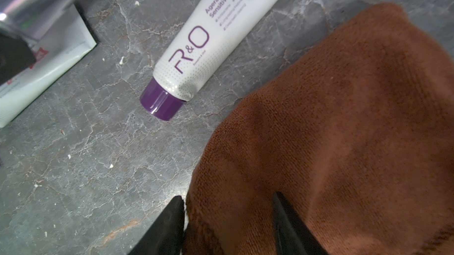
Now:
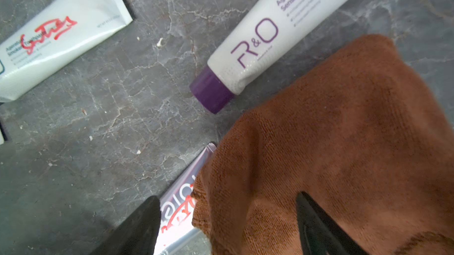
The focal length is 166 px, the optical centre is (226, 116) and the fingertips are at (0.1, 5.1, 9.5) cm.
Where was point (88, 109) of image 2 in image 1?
[65, 129]
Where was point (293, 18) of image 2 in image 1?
[222, 23]
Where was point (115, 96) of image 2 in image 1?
[87, 114]
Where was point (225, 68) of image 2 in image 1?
[165, 76]
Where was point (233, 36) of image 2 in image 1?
[172, 46]
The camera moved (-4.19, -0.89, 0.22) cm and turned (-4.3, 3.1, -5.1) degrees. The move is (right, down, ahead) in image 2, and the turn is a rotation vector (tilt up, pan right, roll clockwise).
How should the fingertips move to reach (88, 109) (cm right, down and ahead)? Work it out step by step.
In image 1: (65, 129)
Lens distortion: small
Without the rotation = (65, 129) rotated by (4.3, -3.1, 5.1) degrees = (47, 101)
Shift in x = 47 - 88 = -41 px
Pixels from centre = 47 - 226 = -179 px
Depth = (focal length × move right - pixels from centre × move ahead) / shift = (166 × (-4.19) - (-179) × 0.22) / (-41) = (-695.54 - (-39.38)) / (-41) = -656.16 / (-41) = 16.0 cm
Right of the camera = (x - centre x) × depth / focal length = (88 - 226) × 16.0 / 166 = -13.3 cm
Down from the camera = (y - centre y) × depth / focal length = (109 - 116) × 16.0 / 166 = -0.7 cm
From the fingertips = (right, down, depth) - fingertips = (-13.3, -0.7, 16.0) - (0.1, 5.1, 9.5) = (-13.4, -5.8, 6.5) cm
Would the fingertips close on that exact spot? no
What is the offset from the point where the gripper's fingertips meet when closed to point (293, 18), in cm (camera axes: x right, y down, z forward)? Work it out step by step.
In image 1: (222, 23)
Lens distortion: small
Without the rotation = (222, 23) rotated by (4.3, -3.1, 5.1) degrees = (222, 5)
Shift in x = 222 - 293 = -71 px
Pixels from centre = 222 - 226 = -4 px
Depth = (focal length × move right - pixels from centre × move ahead) / shift = (166 × (-4.19) - (-4) × 0.22) / (-71) = (-695.54 - (-0.88)) / (-71) = -694.66 / (-71) = 9.8 cm
Right of the camera ≈ 4.0 cm
Down from the camera ≈ -5.4 cm
From the fingertips = (right, down, depth) - fingertips = (4.0, -5.4, 9.8) - (0.1, 5.1, 9.5) = (3.9, -10.5, 0.3) cm
Would the fingertips close on that exact spot? no
